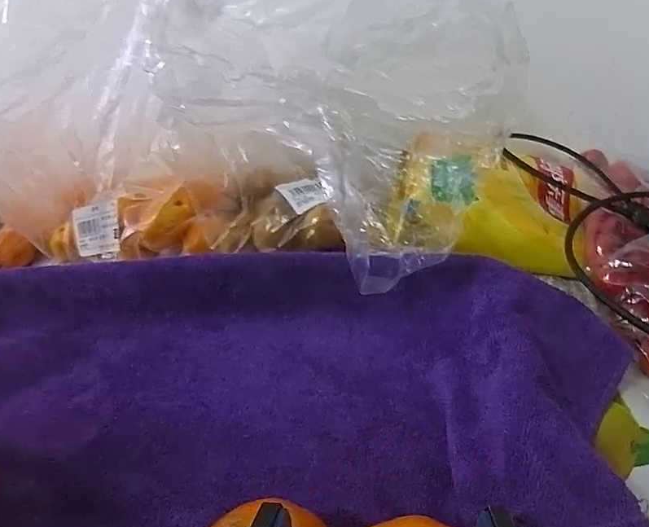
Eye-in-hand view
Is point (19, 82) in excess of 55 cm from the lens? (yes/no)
No

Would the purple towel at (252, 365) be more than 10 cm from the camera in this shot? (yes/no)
Yes

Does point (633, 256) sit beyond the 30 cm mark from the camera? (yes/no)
No

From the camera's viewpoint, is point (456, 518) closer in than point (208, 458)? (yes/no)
Yes

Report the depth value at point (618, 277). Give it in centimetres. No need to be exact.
About 22 cm

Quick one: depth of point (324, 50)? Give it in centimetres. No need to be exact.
About 23 cm

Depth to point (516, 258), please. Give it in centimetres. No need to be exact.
About 26 cm

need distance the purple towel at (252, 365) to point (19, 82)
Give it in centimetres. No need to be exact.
About 21 cm

